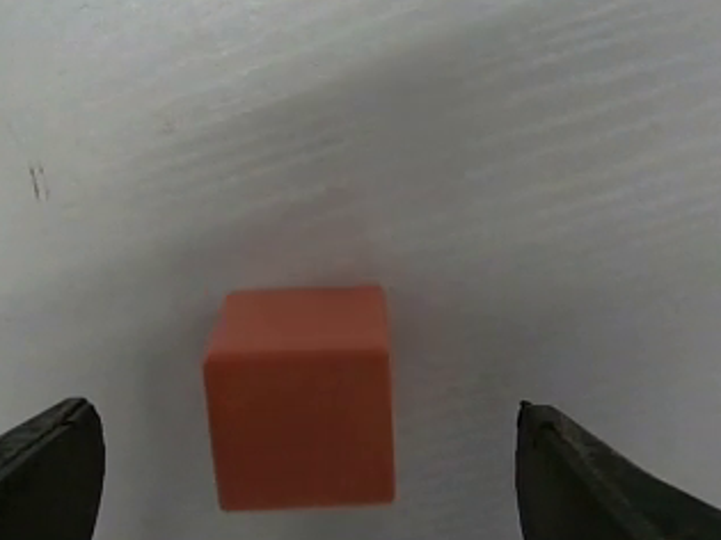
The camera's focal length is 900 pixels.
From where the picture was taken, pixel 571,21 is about 153 millimetres away.
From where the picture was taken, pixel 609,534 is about 97 millimetres away.
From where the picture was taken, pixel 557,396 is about 176 millimetres away.
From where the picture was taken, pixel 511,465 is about 181 millimetres away.
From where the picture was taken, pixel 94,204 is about 161 millimetres away.
